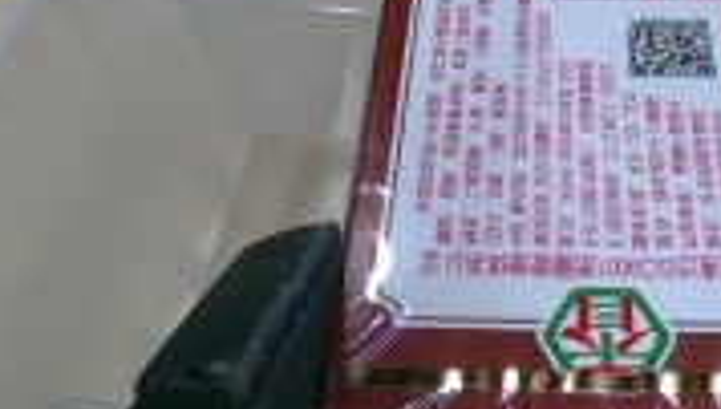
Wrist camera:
Which is the closer of the two, pixel <500, 99> or pixel <257, 58>?
=> Pixel <500, 99>
Going by depth from the camera, is pixel <111, 212> the nearer one relative to pixel <484, 176>? Reply YES or NO.
=> NO
Report the depth value at pixel <435, 208>. Give it in mm.
=> 91 millimetres
Does pixel <30, 366> fall at a range of less than 370 millimetres from the camera? Reply YES or NO.
=> YES
what is distance of pixel <220, 78> to the camera
Give it in mm.
=> 254 millimetres
